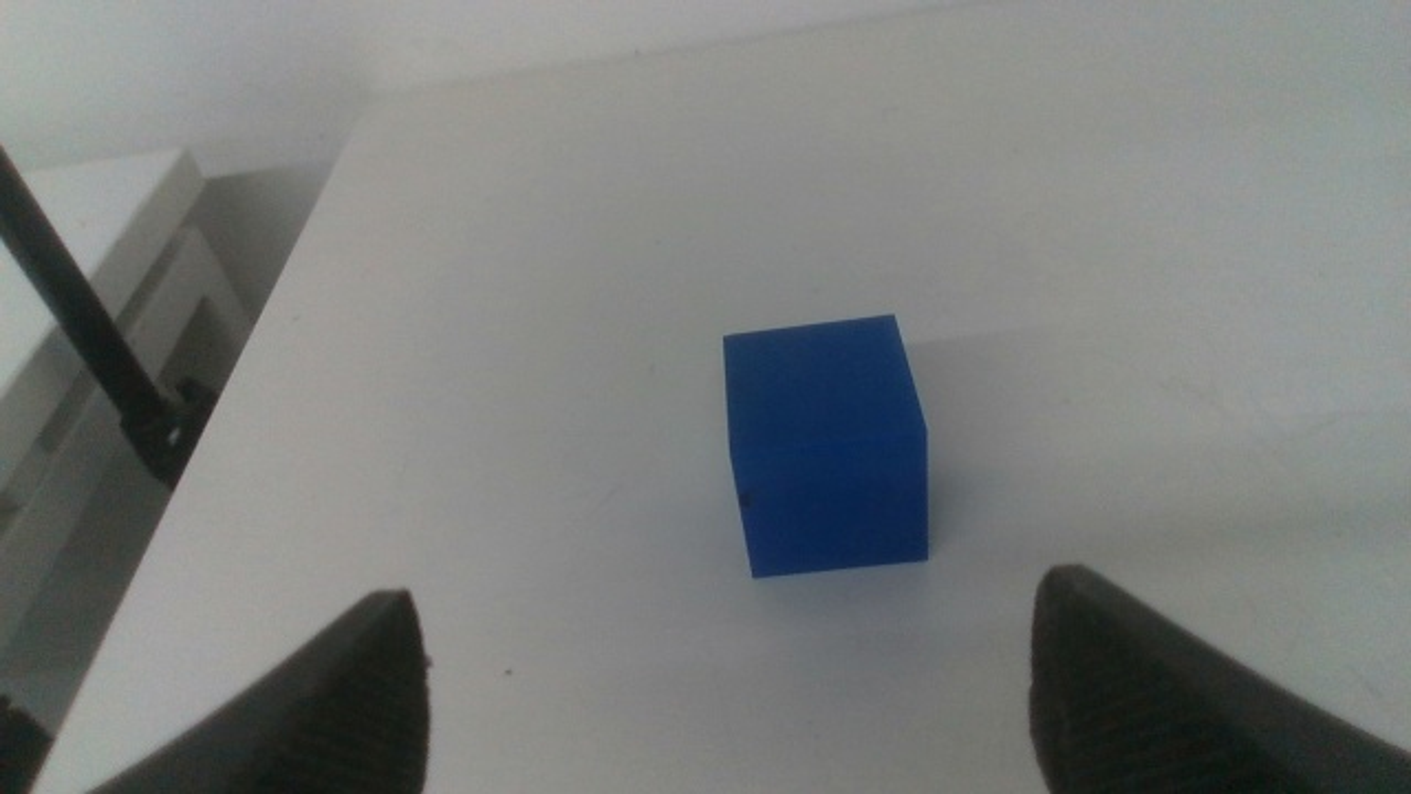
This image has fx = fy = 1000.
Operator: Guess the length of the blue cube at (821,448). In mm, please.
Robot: Around 65mm.
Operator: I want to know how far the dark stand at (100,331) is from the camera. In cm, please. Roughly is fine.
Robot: Around 43cm.
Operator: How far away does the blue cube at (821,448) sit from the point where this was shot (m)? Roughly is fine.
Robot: Around 0.23m.
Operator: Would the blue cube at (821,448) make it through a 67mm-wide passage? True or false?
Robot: True.
